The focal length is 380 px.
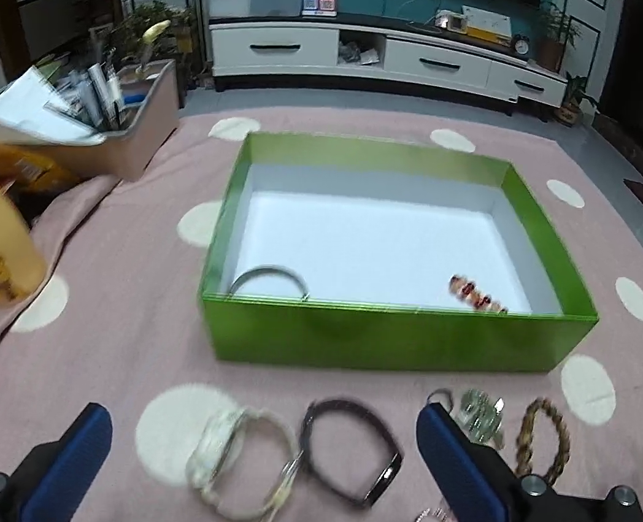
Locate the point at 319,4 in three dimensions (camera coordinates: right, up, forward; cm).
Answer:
(4.6, 124.9, 153.0)

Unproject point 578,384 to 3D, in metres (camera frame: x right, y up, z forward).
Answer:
(0.230, -0.098, 0.259)

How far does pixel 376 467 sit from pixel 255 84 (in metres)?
1.871

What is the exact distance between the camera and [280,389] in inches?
9.44

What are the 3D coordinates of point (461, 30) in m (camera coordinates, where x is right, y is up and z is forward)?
(0.843, 1.318, 1.760)

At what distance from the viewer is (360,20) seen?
62.84 inches

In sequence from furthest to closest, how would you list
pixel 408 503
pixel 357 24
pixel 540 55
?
pixel 540 55 > pixel 357 24 > pixel 408 503

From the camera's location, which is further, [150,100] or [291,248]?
[150,100]

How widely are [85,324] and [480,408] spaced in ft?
1.008

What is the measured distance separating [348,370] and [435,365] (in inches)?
2.47

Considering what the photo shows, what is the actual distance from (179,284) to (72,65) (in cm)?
332.3

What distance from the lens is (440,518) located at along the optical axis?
18.4 centimetres

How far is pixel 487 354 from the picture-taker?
0.240m

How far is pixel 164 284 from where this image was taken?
29.3cm

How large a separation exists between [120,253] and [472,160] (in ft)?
1.170

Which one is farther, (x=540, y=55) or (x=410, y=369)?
(x=540, y=55)

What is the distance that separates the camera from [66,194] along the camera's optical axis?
34.0 cm

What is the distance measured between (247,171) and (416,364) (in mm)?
224

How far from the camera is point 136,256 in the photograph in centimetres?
31.3

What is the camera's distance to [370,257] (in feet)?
1.097

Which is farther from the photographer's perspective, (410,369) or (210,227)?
(210,227)

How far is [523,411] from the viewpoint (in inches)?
9.47

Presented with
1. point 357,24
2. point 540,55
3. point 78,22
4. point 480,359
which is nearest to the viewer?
point 480,359
